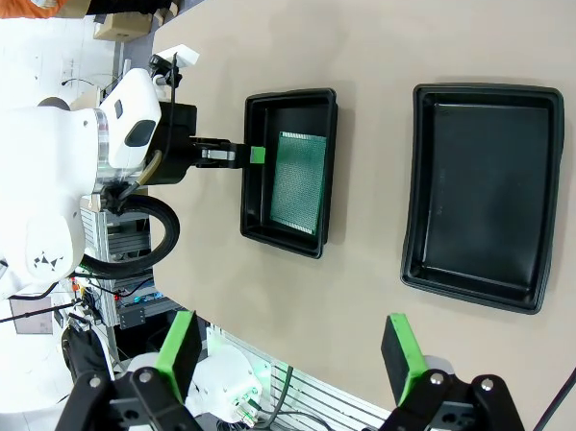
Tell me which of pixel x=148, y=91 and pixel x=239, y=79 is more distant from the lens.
pixel x=239, y=79
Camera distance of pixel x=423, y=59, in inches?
12.0
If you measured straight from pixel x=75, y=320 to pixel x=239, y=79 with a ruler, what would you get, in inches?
70.7
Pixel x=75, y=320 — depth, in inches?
64.0
